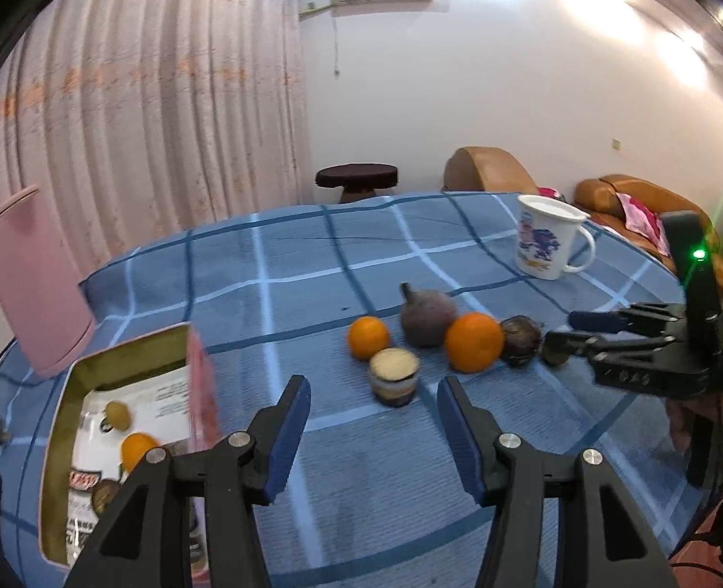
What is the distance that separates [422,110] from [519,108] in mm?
843

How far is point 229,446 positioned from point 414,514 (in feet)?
0.405

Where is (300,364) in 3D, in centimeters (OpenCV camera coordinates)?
(-5.2, 5.9, 24.1)

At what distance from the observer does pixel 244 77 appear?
4.493 feet

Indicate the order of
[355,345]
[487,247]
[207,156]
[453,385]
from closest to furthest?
1. [453,385]
2. [355,345]
3. [487,247]
4. [207,156]

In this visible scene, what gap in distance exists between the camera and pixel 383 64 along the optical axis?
75.66 inches

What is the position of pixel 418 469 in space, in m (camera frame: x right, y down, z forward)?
(0.034, 0.108, 0.158)

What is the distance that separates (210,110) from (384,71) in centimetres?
154.1

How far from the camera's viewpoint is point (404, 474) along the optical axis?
0.156 m

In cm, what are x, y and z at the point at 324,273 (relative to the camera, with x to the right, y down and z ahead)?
(-4.6, -2.5, 36.7)

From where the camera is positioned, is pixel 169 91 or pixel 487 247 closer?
pixel 487 247

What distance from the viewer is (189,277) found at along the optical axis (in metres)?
0.353

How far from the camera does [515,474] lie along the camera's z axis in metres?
0.057

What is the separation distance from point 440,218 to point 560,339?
0.958 ft

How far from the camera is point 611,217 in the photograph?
64.49 inches

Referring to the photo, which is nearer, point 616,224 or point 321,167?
point 616,224

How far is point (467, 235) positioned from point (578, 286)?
18.5cm

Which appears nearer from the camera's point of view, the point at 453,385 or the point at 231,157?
the point at 453,385

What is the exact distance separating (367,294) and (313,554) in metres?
0.260

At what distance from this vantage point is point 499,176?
4.003 feet

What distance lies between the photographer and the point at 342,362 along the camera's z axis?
242 mm

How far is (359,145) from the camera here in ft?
7.731

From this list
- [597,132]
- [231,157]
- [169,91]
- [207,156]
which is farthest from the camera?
[597,132]
